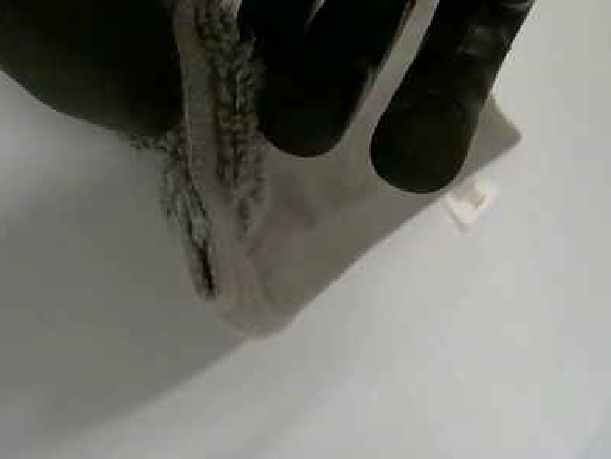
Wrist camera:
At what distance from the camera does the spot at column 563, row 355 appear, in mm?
Estimated at 390 mm.
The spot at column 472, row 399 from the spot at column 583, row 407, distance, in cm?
It comes to 9.8 cm.
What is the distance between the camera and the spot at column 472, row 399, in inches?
12.9 in from the camera.
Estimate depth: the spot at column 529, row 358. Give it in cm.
The depth is 36.8 cm.
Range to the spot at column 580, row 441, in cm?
Its depth is about 37.2 cm.
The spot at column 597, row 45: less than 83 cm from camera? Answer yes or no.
Yes.
